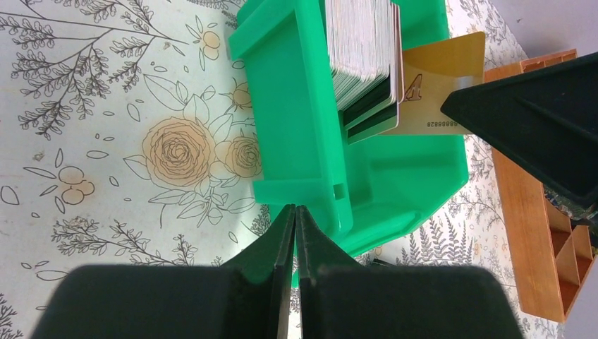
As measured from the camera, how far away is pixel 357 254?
0.191 meters

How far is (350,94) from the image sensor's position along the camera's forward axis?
170 mm

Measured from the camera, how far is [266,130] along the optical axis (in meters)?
0.180

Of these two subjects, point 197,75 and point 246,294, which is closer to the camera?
point 246,294

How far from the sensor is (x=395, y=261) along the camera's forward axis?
27.5 centimetres

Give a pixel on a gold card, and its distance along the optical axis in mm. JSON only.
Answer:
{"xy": [437, 70], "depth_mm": 171}

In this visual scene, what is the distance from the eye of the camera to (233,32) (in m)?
0.192

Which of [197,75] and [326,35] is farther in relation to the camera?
[197,75]

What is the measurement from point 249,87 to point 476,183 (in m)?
0.318

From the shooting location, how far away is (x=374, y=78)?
156mm

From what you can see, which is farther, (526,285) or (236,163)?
(526,285)

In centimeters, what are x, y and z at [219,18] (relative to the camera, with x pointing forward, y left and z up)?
(18.8, 5.0, 9.6)

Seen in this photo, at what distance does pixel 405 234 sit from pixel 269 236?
0.151m

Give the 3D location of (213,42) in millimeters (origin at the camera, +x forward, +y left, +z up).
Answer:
(184, 53, 79)

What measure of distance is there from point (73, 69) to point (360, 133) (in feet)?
0.533

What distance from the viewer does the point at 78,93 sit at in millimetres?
144

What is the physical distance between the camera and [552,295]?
1.298ft

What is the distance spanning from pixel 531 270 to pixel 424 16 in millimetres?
394
